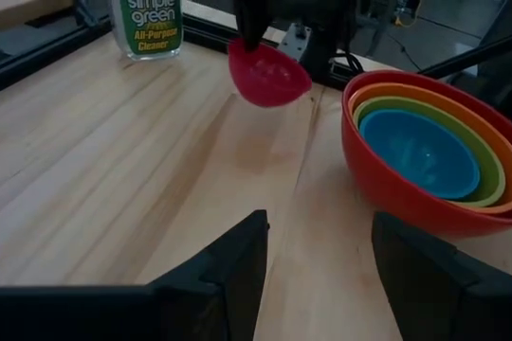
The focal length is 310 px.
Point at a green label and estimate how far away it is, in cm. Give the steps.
Location: (145, 27)
Endpoints: (124, 27), (181, 24)
Apparent span = √((181 - 124)² + (27 - 24)²) = 57 px
Real span ≈ 8.5 cm
Distance = focal length × real span / apparent span = 310 × 8.5 / 57 = 46.2 cm
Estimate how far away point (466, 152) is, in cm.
39.2
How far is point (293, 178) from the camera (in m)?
0.397
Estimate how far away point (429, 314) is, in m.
0.072
